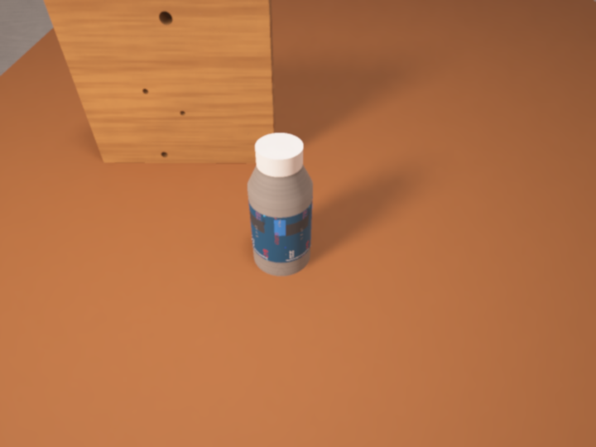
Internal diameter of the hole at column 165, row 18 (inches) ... 0.4
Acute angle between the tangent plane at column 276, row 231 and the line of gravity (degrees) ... 0
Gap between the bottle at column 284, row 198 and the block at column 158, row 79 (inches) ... 4.0
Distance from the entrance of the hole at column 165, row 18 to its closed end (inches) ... 0.6
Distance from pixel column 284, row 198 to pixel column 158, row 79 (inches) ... 7.1
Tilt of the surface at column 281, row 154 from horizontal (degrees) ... 0
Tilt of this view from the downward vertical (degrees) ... 47
